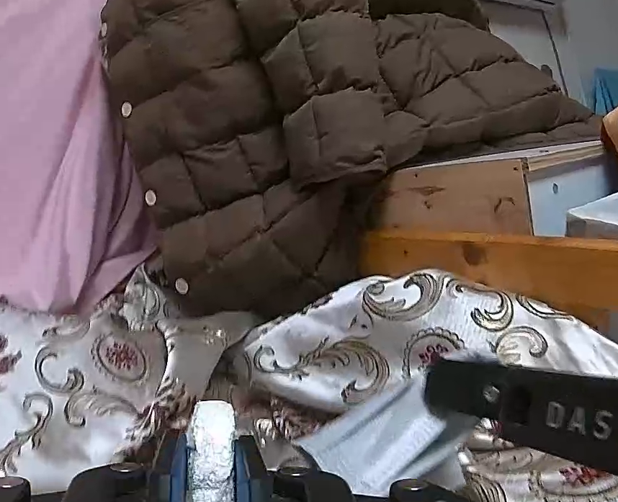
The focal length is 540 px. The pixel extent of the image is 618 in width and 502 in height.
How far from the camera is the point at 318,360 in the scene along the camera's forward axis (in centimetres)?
56.6

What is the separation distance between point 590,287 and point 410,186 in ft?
0.859

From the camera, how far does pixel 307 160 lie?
1.995 feet

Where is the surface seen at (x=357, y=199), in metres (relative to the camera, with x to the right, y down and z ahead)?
(0.060, -0.063, 0.660)

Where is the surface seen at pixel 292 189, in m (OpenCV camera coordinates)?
(-0.019, -0.076, 0.664)

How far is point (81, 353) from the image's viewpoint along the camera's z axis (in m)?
0.539

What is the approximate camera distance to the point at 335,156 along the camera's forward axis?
1.902 ft

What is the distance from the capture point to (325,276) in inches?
26.42

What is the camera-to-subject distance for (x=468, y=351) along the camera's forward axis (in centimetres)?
43.5

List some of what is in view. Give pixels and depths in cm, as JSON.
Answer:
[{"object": "brown quilted jacket", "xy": [298, 96], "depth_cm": 62.0}]

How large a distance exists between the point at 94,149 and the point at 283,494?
37.01 inches

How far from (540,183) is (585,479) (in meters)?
0.310

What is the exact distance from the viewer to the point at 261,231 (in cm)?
67.0

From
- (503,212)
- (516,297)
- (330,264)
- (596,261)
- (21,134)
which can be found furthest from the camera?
(21,134)

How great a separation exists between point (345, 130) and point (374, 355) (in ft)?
0.785

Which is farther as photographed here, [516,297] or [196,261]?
[196,261]

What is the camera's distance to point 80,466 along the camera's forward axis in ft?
1.348

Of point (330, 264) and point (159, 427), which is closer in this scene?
point (159, 427)
